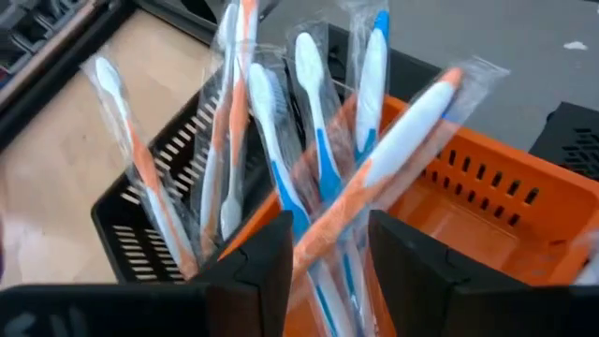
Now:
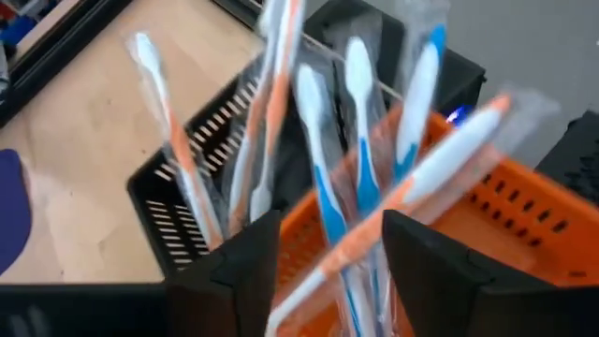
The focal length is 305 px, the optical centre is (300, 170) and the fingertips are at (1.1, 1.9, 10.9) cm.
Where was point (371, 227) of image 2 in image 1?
[334, 217]
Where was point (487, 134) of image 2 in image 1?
[441, 106]
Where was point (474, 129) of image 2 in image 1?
[428, 102]
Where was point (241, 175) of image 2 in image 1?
[209, 189]
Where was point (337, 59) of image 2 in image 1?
[288, 61]
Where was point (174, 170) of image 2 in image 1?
[140, 191]
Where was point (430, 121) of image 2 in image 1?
[384, 103]
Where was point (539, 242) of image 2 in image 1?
[517, 219]
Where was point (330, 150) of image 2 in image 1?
[288, 145]
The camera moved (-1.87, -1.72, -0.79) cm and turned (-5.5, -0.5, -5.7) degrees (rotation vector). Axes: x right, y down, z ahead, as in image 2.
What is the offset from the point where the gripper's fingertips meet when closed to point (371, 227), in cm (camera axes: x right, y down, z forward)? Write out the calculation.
Same point in image 1: (334, 217)
Lens distortion: small
Corrected for the turn = (334, 217) rotated by (5.5, 0.5, 5.7) degrees = (333, 191)
Disparity in x = 333 − 371 = -38 px
Pixels from centre = 333 − 300 = 33 px
Depth = (focal length × move right − pixels from centre × move ahead) ÷ disparity = (305 × (-1.87) − 33 × (-0.79)) ÷ (-38) = (-570.35 − (-26.07)) ÷ (-38) = -544.28 ÷ (-38) = 14.3 cm
Right of the camera = (x − centre x) × depth ÷ focal length = (371 − 300) × 14.3 ÷ 305 = 3.3 cm
Down from the camera = (y − centre y) × depth ÷ focal length = (227 − 170) × 14.3 ÷ 305 = 2.7 cm
Offset = (right, down, depth) − fingertips = (3.3, 2.7, 14.3) − (1.1, 1.9, 10.9) = (2.2, 0.8, 3.4) cm
Would closing now pinch that exact spot? no
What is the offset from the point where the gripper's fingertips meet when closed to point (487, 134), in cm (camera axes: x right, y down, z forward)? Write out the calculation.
Same point in image 1: (441, 106)
Lens distortion: small
Corrected for the turn = (441, 106) rotated by (5.5, 0.5, 5.7) degrees = (455, 89)
Disparity in y = 89 − 134 = -45 px
Pixels from centre = 89 − 170 = -81 px
Depth = (focal length × move down − pixels from centre × move ahead) ÷ disparity = (305 × (-1.72) − (-81) × (-0.79)) ÷ (-45) = (-524.6 − 63.99) ÷ (-45) = -588.59 ÷ (-45) = 13.1 cm
Right of the camera = (x − centre x) × depth ÷ focal length = (487 − 300) × 13.1 ÷ 305 = 8.0 cm
Down from the camera = (y − centre y) × depth ÷ focal length = (134 − 170) × 13.1 ÷ 305 = -1.5 cm
Offset = (right, down, depth) − fingertips = (8.0, -1.5, 13.1) − (1.1, 1.9, 10.9) = (6.9, -3.4, 2.2) cm
Would closing now pinch that exact spot? no
